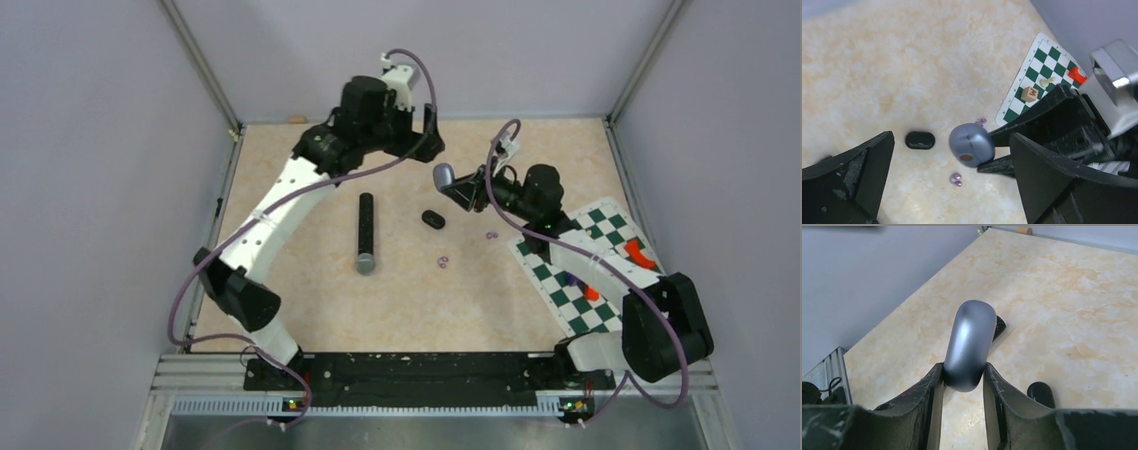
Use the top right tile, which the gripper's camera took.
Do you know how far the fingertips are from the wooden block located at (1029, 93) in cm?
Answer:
about 43.4 centimetres
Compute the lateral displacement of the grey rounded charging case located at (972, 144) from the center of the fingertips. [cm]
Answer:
2.3 centimetres right
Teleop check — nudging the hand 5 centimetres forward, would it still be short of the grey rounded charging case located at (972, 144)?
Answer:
no
